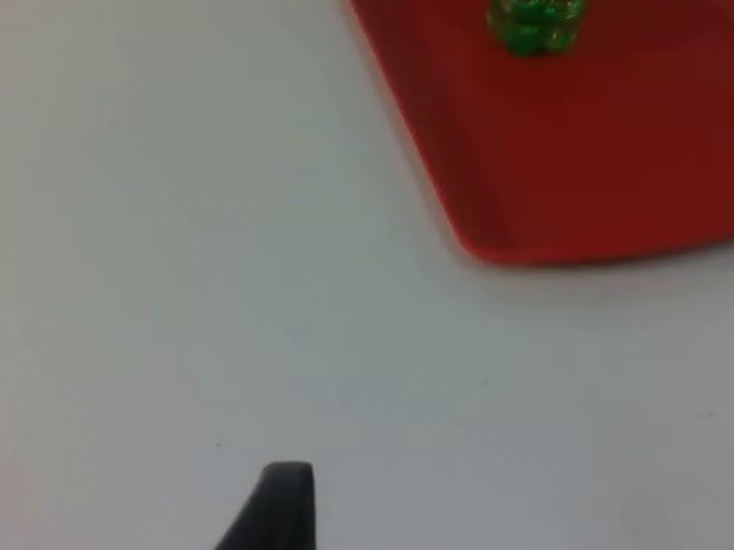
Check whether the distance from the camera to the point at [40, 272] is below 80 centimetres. Yes.
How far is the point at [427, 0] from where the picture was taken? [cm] 65.7 centimetres.
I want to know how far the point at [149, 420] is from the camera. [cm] 44.9 centimetres.
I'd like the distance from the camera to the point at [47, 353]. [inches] 18.6 inches.
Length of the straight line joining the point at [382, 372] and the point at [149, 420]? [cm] 11.6 centimetres.
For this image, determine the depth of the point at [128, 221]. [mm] 530 millimetres.
